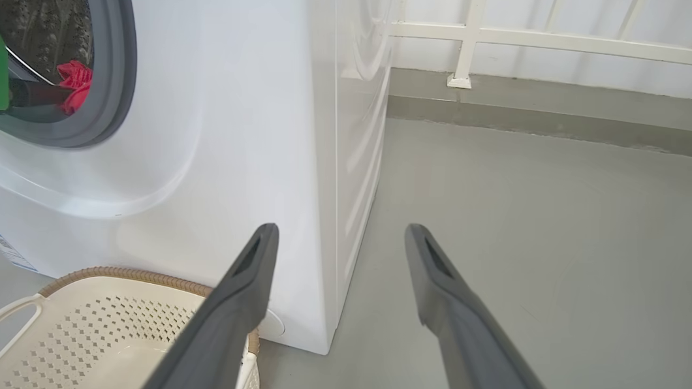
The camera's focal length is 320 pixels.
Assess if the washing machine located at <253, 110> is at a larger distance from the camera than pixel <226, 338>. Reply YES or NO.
YES

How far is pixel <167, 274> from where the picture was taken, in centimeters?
38.6 centimeters

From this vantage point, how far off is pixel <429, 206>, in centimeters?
71.3 centimeters

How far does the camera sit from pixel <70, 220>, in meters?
0.361 meters

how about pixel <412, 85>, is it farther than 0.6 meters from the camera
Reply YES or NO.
YES

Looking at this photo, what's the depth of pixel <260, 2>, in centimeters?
17.0 centimeters

